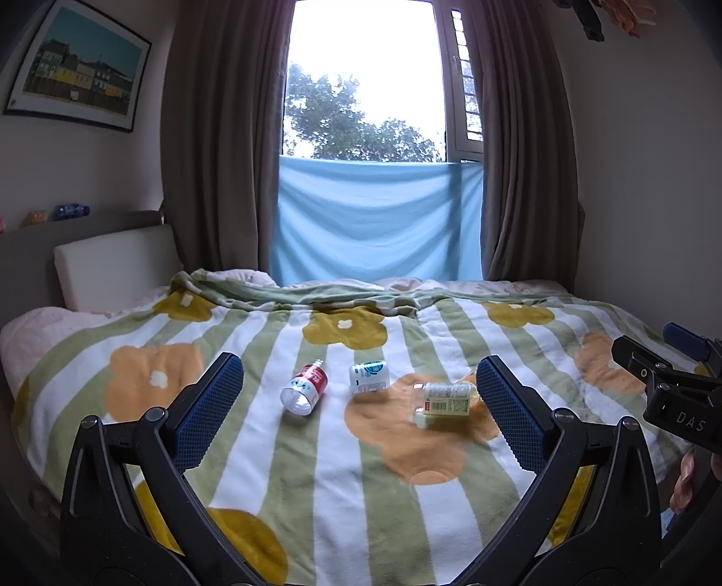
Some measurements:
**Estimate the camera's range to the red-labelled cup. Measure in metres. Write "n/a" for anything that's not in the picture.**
0.49

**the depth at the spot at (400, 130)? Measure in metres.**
1.38

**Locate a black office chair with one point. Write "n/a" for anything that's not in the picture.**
n/a

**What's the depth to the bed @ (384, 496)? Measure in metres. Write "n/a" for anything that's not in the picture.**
0.31

